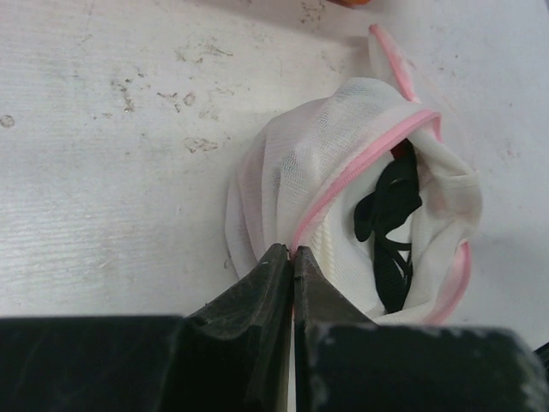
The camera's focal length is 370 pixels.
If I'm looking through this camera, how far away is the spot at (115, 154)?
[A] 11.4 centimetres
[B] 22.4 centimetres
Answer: [B] 22.4 centimetres
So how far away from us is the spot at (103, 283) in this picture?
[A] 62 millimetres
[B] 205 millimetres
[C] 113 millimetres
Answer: [B] 205 millimetres
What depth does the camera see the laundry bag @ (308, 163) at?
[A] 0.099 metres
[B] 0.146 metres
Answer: [B] 0.146 metres
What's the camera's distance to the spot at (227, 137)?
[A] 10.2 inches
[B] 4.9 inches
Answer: [A] 10.2 inches
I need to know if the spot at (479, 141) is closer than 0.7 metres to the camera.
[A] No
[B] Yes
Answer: [B] Yes
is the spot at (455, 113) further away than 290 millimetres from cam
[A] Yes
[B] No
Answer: [A] Yes
